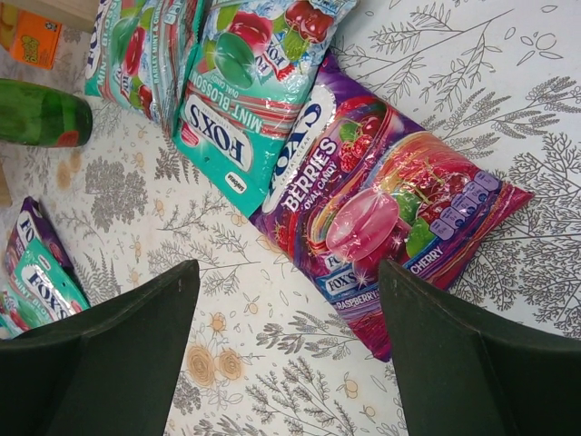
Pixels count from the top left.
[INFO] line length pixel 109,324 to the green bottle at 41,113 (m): 0.40
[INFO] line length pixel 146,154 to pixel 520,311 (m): 0.35
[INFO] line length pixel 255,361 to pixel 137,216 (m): 0.20
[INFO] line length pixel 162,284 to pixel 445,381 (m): 0.08
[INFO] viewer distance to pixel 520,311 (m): 0.19
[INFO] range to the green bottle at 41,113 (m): 0.38
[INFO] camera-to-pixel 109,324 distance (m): 0.08
